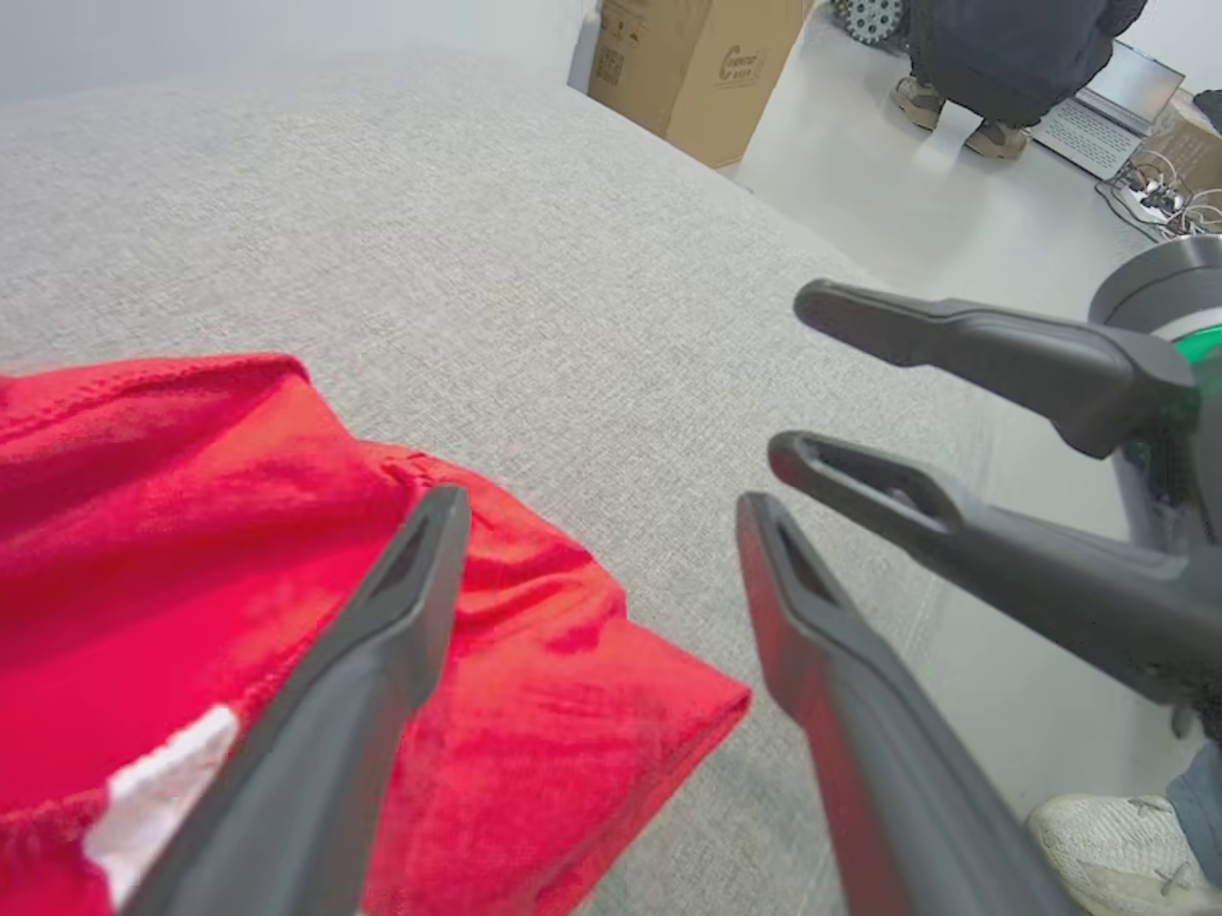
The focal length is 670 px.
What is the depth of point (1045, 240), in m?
1.546
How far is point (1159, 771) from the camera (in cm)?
64.0
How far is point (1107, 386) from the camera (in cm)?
13.0
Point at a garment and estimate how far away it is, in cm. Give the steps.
Pixel: (1009, 53)
Edges: (912, 63), (1105, 63)
Apparent size = 1105 - 912 = 193 px
Actual size ≈ 44.4 cm
Depth = focal length * actual size / apparent size = 670 * 44.4 / 193 = 154.1 cm
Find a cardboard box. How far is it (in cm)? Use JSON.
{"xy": [689, 53], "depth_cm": 97.1}
